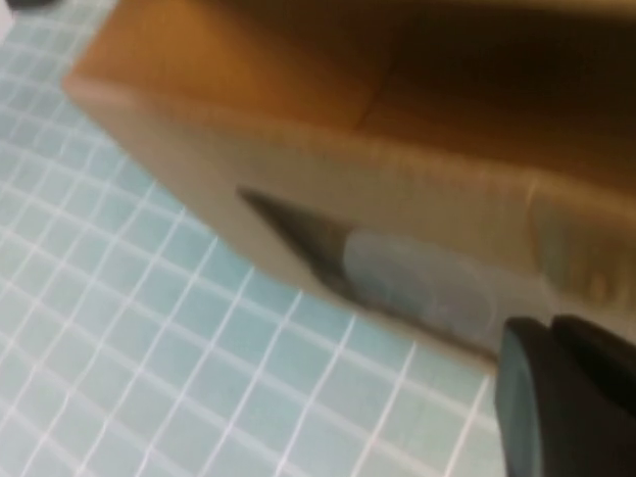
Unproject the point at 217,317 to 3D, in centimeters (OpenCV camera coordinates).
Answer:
(-7.8, 6.1, 47.8)

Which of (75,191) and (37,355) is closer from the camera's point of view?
(37,355)

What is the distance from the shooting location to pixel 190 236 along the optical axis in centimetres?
52.9

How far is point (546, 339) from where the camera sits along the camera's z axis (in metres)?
0.101

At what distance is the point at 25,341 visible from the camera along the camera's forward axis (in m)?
0.551

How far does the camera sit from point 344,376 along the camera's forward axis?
1.353ft

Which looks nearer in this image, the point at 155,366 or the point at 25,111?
the point at 155,366

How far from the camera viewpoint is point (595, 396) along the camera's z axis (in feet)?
0.270

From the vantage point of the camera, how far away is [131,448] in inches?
17.87

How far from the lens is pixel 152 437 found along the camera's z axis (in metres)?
0.451

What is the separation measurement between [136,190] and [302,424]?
0.963 feet

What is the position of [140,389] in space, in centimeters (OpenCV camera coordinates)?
(-13.7, 11.7, 47.5)

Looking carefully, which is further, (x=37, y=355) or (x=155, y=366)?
(x=37, y=355)

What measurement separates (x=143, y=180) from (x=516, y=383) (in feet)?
1.740

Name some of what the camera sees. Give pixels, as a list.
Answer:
- window [418,281]

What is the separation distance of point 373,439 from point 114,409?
0.696 feet

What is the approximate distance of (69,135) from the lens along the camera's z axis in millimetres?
671

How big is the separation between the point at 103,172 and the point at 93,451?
0.912ft
